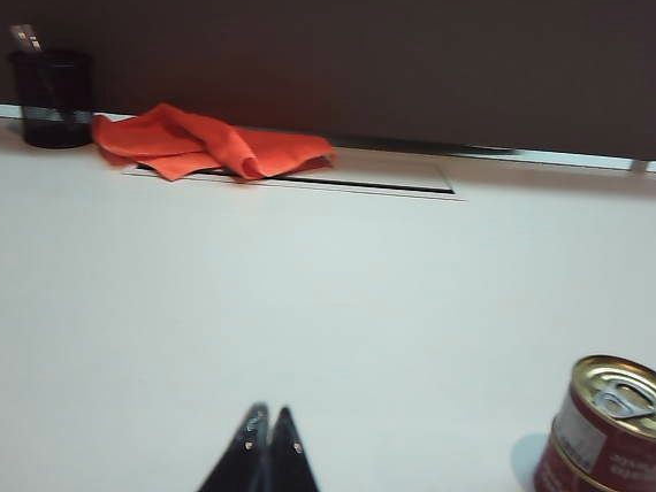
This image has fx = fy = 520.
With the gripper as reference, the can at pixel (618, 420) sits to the right.
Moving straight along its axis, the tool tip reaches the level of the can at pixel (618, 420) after ten centimetres.
